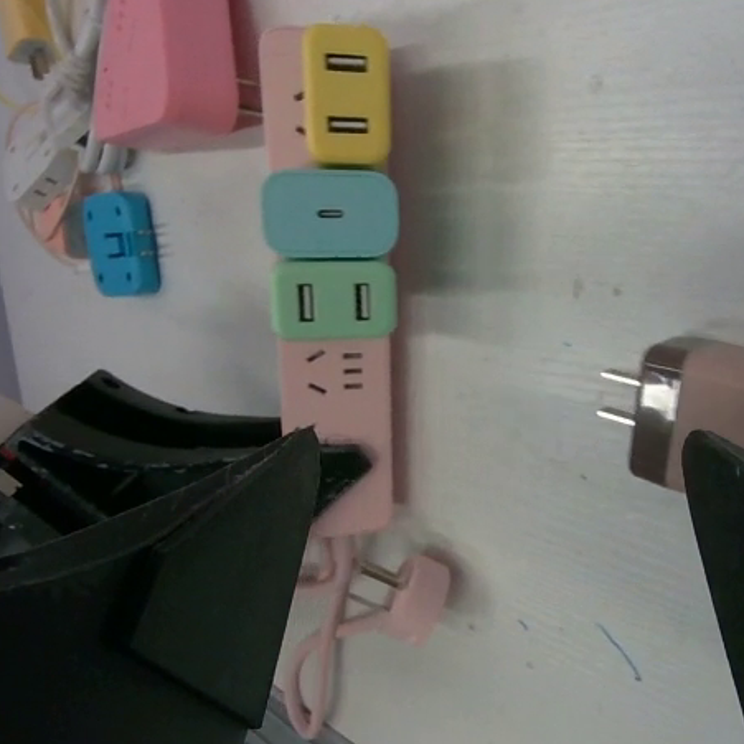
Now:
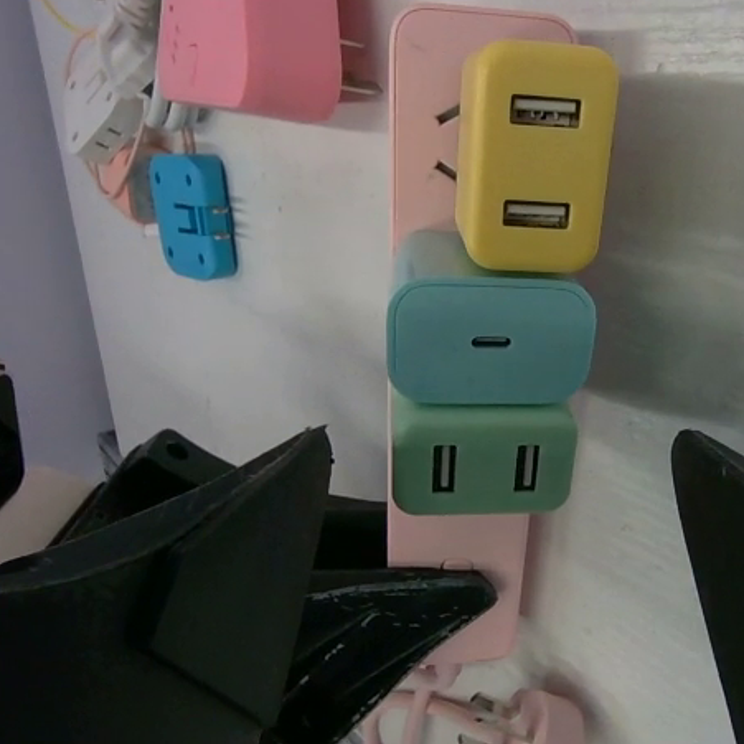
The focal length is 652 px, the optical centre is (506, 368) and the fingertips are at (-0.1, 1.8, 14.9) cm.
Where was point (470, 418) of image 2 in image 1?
[321, 265]
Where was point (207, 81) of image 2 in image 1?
[135, 113]
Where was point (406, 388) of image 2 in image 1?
[276, 246]
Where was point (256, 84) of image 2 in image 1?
[174, 103]
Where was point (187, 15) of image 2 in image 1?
[119, 70]
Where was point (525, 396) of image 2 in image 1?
[356, 249]
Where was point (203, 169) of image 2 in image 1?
[131, 200]
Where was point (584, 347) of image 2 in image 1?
[392, 214]
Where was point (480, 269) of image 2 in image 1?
[319, 165]
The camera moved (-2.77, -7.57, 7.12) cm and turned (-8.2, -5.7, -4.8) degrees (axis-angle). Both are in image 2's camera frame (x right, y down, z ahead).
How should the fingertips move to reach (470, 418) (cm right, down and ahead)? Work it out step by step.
In image 1: (321, 265)
Lens distortion: small
With the camera's turn undone = (321, 265) rotated by (8.2, 5.7, 4.8) degrees = (397, 157)
Disparity in y = 157 − 418 = -261 px
Pixels from centre = 157 − 368 = -211 px
Depth = (focal length × move down − pixels from centre × move ahead) / disparity = (652 × (-7.57) − (-211) × 7.12) / (-261) = (-4935.64 − (-1502.32)) / (-261) = -3433.32 / (-261) = 13.2 cm
Right of the camera = (x − centre x) × depth / focal length = (470 − 506) × 13.2 / 652 = -0.7 cm
Down from the camera = (y − centre y) × depth / focal length = (418 − 368) × 13.2 / 652 = 1.0 cm
From the fingertips = (right, down, depth) − fingertips = (-0.7, 1.0, 13.2) − (-0.1, 1.8, 14.9) = (-0.6, -0.8, -1.7) cm
Would the fingertips close on that exact spot? no
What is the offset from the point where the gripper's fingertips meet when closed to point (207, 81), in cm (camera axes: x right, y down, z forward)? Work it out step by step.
In image 1: (135, 113)
Lens distortion: small
With the camera's turn undone = (135, 113) rotated by (8.2, 5.7, 4.8) degrees = (220, -15)
Disparity in y = -15 − 81 = -96 px
Pixels from centre = -15 − 368 = -383 px
Depth = (focal length × move down − pixels from centre × move ahead) / disparity = (652 × (-7.57) − (-383) × 7.12) / (-96) = (-4935.64 − (-2726.96)) / (-96) = -2208.68 / (-96) = 23.0 cm
Right of the camera ≈ -10.7 cm
Down from the camera ≈ -10.3 cm
From the fingertips = (right, down, depth) − fingertips = (-10.7, -10.3, 23.0) − (-0.1, 1.8, 14.9) = (-10.6, -12.1, 8.1) cm
Would the fingertips close on that exact spot? no
